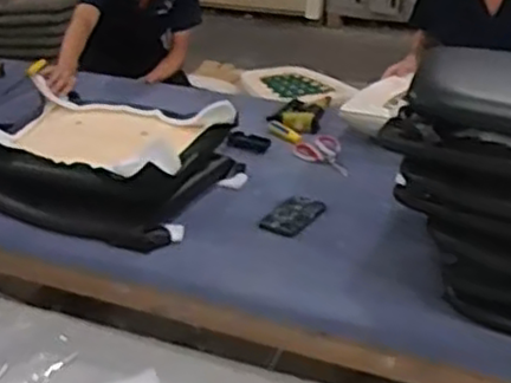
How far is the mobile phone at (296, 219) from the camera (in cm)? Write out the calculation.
Edge pixels: (258, 226), (326, 206)
True span across the view ≈ 14.7 cm
Apparent span = √((326 - 258)² + (226 - 206)²) = 71 px
Focal length ≈ 790 px
Distance from the camera = focal length × true span / apparent span = 790 × 14.7 / 71 = 163.6 cm
